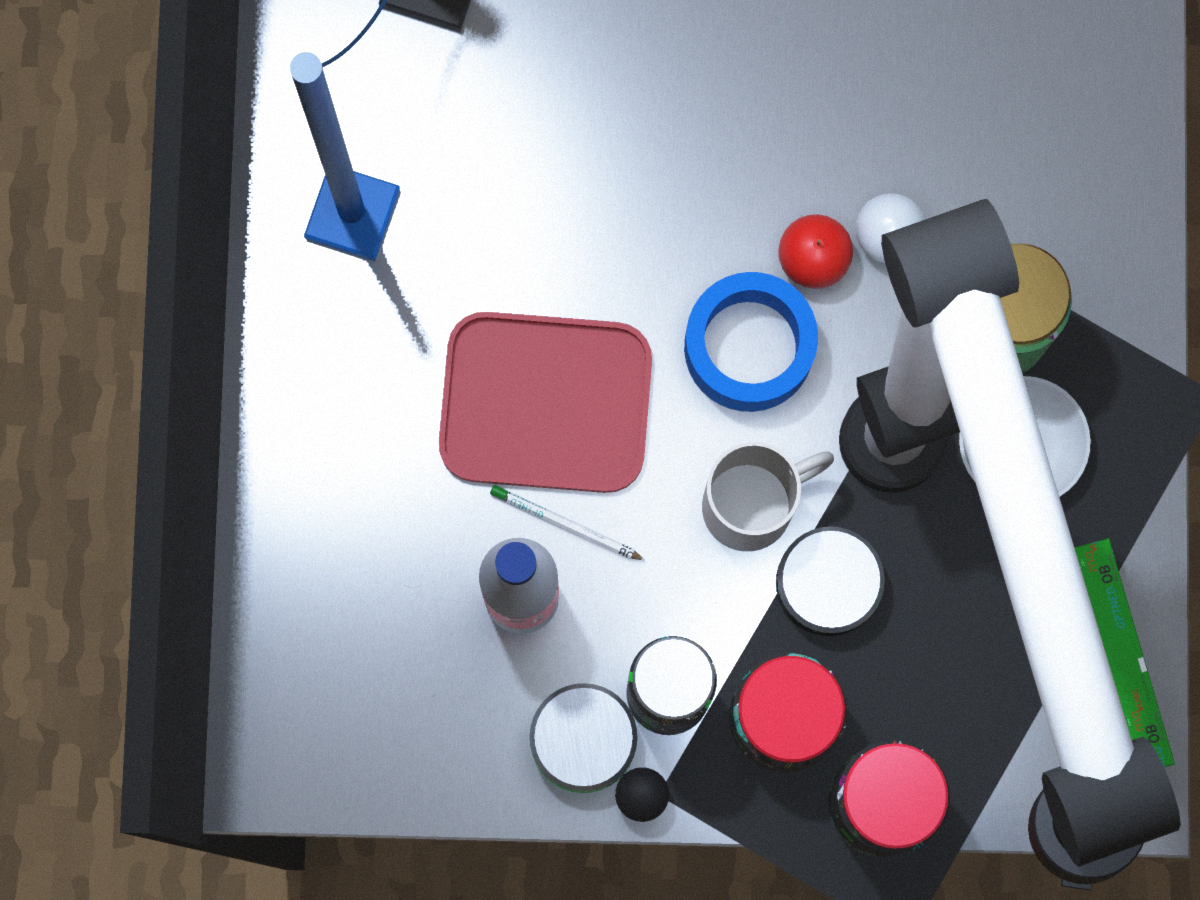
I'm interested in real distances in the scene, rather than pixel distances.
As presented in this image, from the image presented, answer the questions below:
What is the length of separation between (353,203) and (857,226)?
40.6 cm

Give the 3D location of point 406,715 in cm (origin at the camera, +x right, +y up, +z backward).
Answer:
(-15.4, -21.2, -247.3)

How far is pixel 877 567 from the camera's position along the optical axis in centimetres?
245.8

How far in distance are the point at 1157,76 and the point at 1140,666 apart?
0.495 metres

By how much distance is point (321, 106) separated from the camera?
2.171 metres

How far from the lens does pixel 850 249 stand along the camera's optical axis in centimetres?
249.2

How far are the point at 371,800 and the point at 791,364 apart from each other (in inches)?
18.96

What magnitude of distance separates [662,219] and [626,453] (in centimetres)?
19.7

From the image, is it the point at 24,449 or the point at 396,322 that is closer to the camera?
the point at 396,322

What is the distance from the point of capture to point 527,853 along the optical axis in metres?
3.359

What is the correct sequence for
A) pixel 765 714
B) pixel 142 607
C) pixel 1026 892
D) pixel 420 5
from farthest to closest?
1. pixel 1026 892
2. pixel 420 5
3. pixel 765 714
4. pixel 142 607

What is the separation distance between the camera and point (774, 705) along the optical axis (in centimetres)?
238.1

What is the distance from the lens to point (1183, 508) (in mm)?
2502

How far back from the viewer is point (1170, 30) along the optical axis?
256.4 cm

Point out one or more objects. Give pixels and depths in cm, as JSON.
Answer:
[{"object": "tray", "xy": [545, 402], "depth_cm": 251.0}]

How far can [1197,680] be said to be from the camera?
339.2cm

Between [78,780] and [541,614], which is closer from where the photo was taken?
[541,614]

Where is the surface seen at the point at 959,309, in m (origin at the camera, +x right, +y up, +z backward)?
(0.230, 0.090, -1.981)
